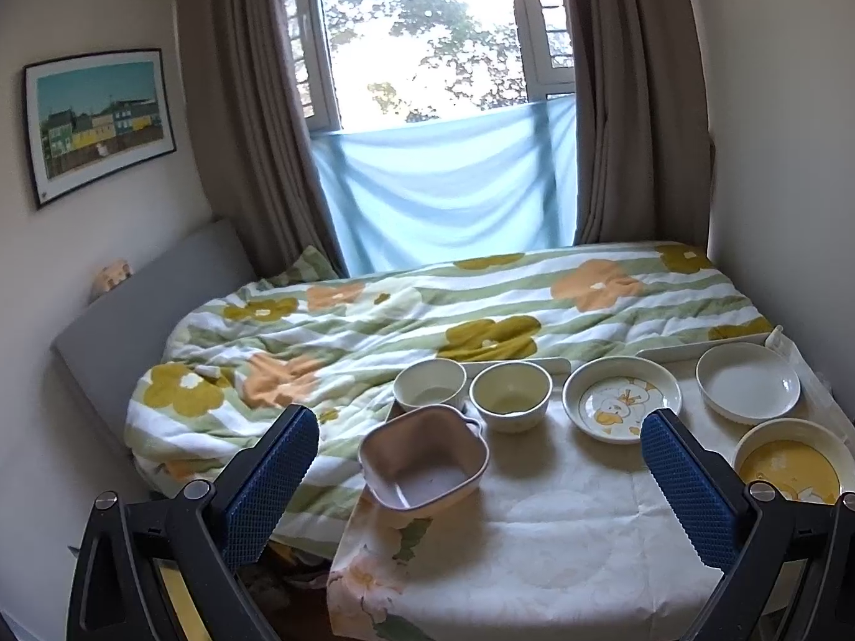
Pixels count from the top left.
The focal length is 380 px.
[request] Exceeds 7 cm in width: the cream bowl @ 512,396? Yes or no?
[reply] Yes.
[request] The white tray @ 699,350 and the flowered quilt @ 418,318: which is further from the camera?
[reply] The flowered quilt.
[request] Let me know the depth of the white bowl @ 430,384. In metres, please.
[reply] Approximately 0.601 m.
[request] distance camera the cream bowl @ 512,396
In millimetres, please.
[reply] Approximately 561 mm.
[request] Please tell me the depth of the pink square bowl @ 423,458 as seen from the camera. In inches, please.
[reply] Approximately 19.7 in.
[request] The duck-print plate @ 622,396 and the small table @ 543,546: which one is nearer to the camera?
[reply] The small table.
